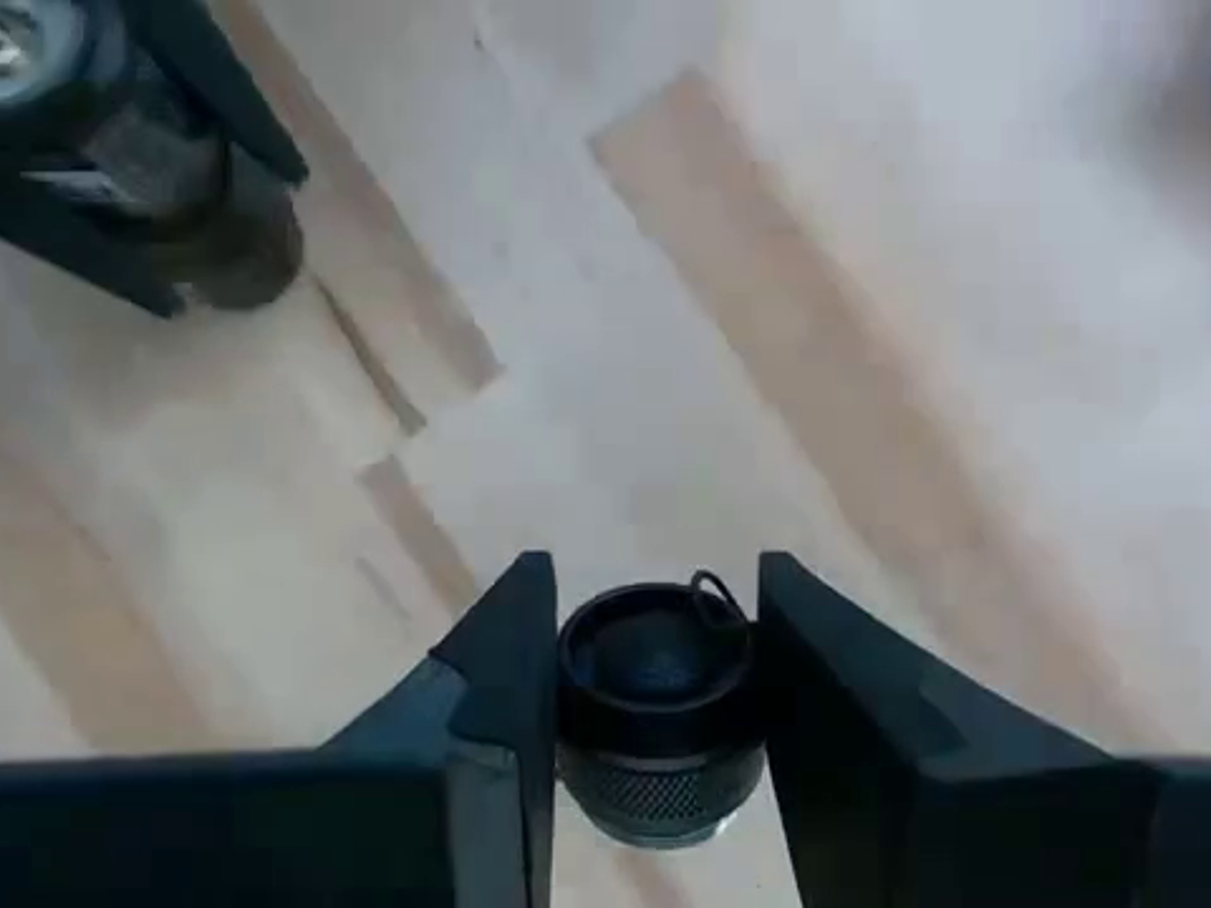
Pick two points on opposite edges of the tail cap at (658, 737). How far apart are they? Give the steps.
Real size ≈ 3.1 cm
Edge pixels: (645, 583), (668, 847)
Size in the image = √((668 - 645)² + (847 - 583)²) = 265 px
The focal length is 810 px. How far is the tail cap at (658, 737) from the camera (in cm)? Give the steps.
Distance = focal length · real size / size in the image = 810 · 3.1 / 265 = 9.5 cm
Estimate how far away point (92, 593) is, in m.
0.216
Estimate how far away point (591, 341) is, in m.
0.215
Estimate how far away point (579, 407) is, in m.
0.213
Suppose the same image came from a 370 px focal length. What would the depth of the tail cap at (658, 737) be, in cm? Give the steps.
Distance = focal length · real size / size in the image = 370 · 3.1 / 265 = 4.3 cm
